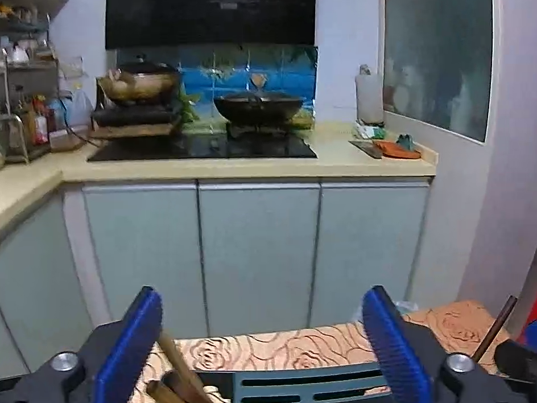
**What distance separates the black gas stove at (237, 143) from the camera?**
1.231 m

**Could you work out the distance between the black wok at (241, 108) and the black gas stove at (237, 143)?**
0.163 m

